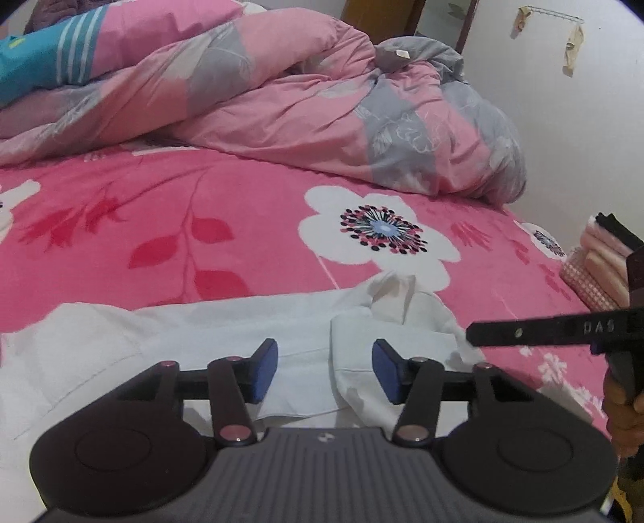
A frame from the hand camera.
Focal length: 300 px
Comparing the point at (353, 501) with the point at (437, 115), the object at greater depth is the point at (437, 115).
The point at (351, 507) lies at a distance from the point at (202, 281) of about 8.9 inches.
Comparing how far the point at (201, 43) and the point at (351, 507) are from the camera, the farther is the point at (201, 43).
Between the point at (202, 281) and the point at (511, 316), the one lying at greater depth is the point at (511, 316).
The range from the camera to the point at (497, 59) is 49.6 inches.
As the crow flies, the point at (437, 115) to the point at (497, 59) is 59.1 inches.
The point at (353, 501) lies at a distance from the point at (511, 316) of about 13.8 inches.
